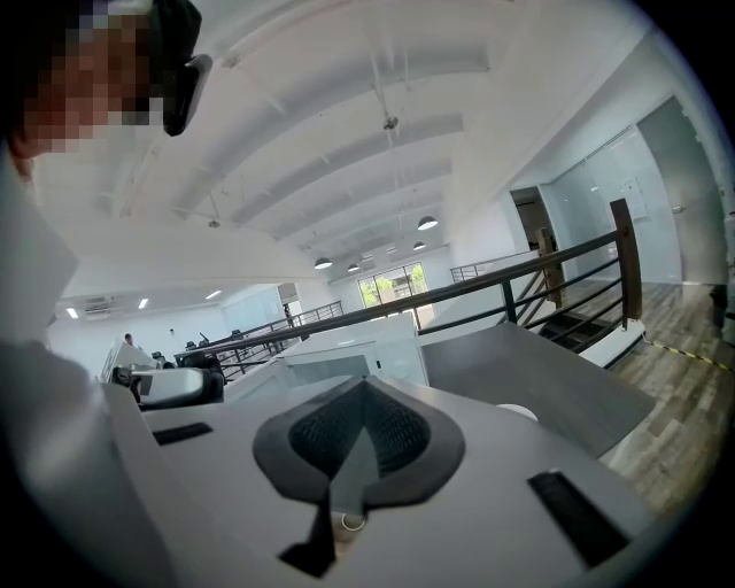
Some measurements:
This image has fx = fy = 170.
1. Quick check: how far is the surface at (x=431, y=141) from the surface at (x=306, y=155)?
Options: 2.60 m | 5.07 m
2.60 m
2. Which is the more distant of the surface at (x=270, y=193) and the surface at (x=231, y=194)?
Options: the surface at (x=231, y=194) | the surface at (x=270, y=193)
the surface at (x=270, y=193)
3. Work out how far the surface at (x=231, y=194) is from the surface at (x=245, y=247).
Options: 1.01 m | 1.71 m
1.71 m
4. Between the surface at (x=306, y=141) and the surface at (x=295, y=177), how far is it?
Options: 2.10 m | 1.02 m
1.02 m
